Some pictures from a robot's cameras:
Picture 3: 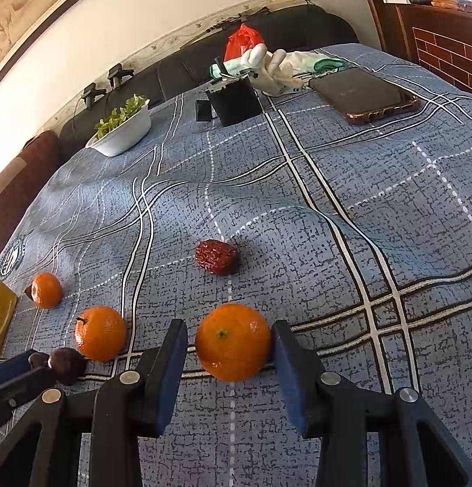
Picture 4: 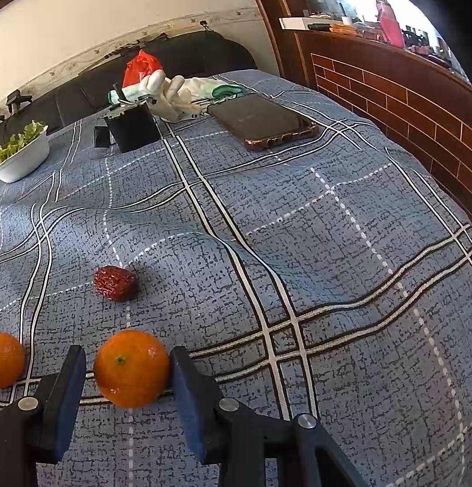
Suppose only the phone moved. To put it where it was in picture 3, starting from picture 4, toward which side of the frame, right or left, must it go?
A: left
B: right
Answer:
B
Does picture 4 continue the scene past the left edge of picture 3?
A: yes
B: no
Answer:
B
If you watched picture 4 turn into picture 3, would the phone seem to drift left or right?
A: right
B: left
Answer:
A
